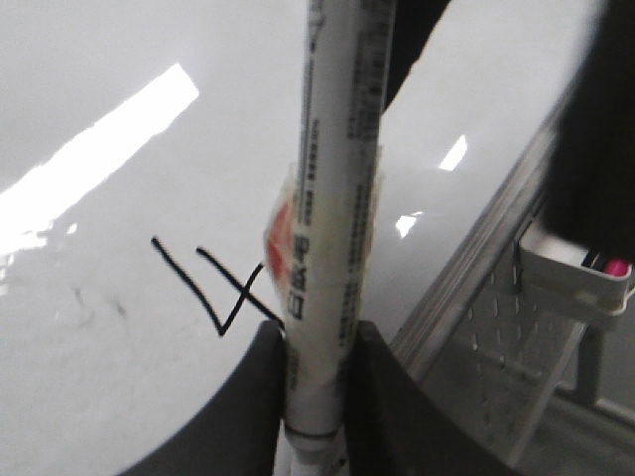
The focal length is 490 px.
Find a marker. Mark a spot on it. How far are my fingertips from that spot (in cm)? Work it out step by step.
Where the fingertips would meet: at (316, 357), depth ≈ 11.6 cm
Marker: at (349, 32), depth ≈ 8.5 cm
Ahead = object depth - fingertip depth = 8.5 - 11.6 = -3.1 cm
Right of the fingertips ≈ 0.6 cm
Down from the fingertips ≈ -6.5 cm
Total distance = √(ahead² + right² + down²) = √((-3.1)² + 0.6² + (-6.5)²) = 7.2 cm
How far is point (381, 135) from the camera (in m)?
0.260
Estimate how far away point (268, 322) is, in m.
0.111
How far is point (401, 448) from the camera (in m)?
0.067
